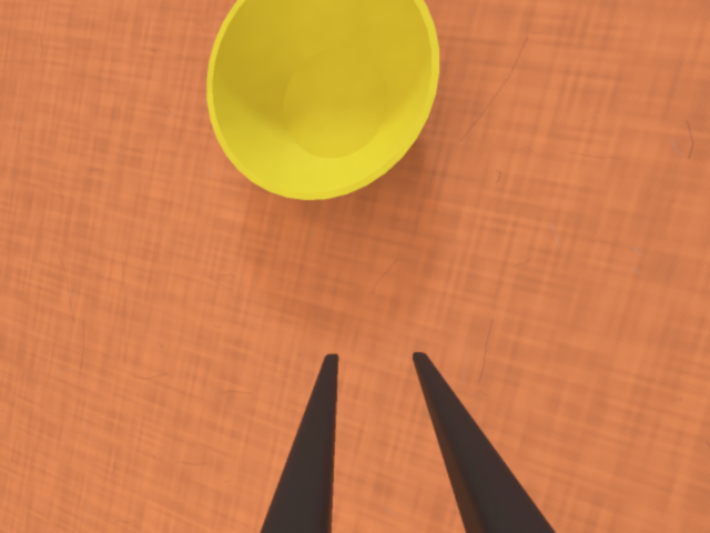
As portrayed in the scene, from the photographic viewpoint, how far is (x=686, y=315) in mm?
162

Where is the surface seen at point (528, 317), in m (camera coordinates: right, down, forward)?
(0.080, 0.023, 0.176)

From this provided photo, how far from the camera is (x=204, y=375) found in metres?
0.218

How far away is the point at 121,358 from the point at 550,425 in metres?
0.240

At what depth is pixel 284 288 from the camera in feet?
0.672

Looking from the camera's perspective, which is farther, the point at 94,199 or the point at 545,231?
the point at 94,199

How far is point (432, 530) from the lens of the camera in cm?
19.0

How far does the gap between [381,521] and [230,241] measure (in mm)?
168

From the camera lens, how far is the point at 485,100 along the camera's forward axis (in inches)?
7.03

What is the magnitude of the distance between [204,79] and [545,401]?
0.796 ft

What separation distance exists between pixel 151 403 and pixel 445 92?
23.7 cm

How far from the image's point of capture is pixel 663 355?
0.164 metres

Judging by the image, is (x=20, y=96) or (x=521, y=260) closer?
(x=521, y=260)

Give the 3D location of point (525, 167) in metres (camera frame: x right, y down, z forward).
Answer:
(0.078, -0.046, 0.175)

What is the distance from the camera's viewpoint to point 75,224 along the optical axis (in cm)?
23.7

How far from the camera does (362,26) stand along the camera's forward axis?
0.180m

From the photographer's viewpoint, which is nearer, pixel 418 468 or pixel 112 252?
pixel 418 468
